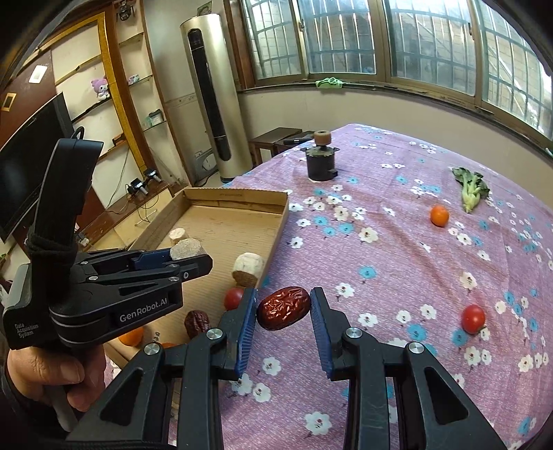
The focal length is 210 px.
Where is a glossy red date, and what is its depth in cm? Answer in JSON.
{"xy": [283, 307], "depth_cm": 10.9}
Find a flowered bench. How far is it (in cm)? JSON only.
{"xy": [380, 242], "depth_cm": 26.6}
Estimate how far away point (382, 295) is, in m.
0.215
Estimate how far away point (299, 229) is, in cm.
31.1
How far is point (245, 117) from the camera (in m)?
1.911
